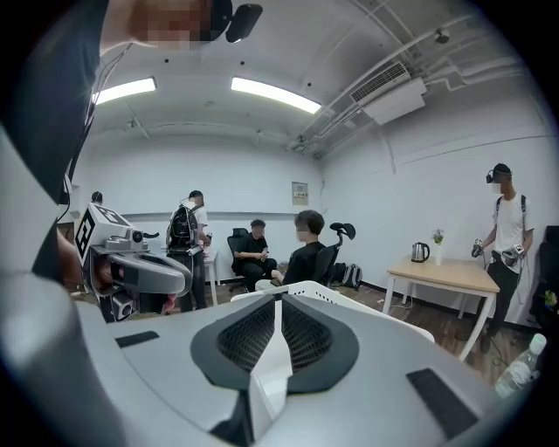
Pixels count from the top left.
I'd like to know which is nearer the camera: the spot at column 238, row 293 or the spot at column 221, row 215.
spot at column 238, row 293
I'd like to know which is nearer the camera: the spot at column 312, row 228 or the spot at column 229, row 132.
spot at column 312, row 228
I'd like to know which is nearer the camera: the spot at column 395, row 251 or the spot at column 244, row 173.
spot at column 395, row 251
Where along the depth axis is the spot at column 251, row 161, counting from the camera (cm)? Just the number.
265
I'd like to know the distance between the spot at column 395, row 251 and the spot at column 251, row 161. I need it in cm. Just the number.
328
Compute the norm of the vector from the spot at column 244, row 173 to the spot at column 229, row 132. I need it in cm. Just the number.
97
